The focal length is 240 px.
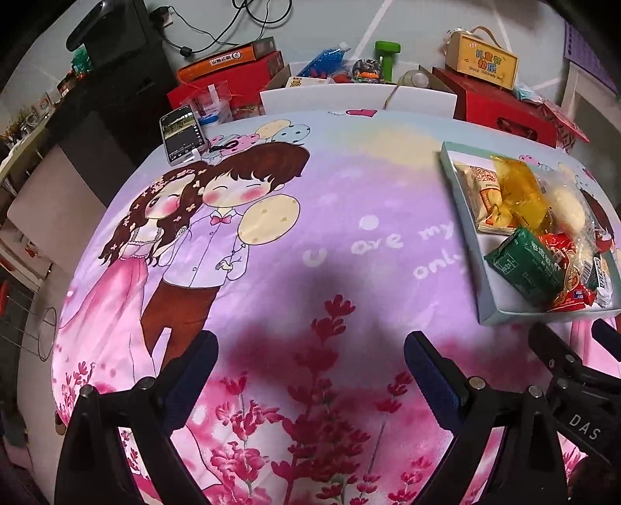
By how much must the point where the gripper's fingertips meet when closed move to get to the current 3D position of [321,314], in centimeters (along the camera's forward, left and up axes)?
(5.2, -1.0, -0.2)

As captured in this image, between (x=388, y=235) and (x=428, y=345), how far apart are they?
137 mm

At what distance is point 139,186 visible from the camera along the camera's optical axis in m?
0.32

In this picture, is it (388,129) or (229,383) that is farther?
(388,129)

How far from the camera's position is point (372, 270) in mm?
195

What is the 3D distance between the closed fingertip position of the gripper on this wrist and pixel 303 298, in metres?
0.06

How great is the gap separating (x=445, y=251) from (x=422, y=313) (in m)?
0.07

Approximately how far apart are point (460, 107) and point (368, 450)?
62.8 cm

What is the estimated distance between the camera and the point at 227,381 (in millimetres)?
163

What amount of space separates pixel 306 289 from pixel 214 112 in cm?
51.0

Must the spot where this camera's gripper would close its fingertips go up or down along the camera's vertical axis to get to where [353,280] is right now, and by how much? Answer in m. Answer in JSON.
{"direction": "up", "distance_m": 0.024}

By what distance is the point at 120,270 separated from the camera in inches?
9.19

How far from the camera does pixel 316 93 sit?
37.7 cm

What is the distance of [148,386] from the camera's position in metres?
0.06

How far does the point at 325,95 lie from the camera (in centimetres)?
37.8

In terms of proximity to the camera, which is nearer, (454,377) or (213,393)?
(454,377)

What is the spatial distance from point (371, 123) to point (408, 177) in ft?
0.47

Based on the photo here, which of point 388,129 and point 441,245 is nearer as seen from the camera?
point 441,245

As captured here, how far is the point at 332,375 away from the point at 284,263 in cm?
10.3

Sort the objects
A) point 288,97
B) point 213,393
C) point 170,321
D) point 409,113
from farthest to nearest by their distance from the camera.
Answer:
point 288,97 → point 409,113 → point 170,321 → point 213,393

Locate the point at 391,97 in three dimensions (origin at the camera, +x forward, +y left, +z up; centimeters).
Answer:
(35.8, -16.0, 33.0)

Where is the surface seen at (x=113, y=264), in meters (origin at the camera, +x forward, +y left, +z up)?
(0.241, 0.263, 0.004)

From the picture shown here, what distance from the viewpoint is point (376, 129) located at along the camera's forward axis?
1.017 feet

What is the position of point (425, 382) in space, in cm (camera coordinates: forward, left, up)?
(8.3, -4.8, -4.8)

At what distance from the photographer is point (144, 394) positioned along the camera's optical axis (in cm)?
5.7

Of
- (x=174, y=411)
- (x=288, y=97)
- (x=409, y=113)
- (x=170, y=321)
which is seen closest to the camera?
(x=174, y=411)

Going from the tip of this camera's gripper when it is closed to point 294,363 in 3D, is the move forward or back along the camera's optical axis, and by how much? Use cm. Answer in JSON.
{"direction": "forward", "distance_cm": 3.5}
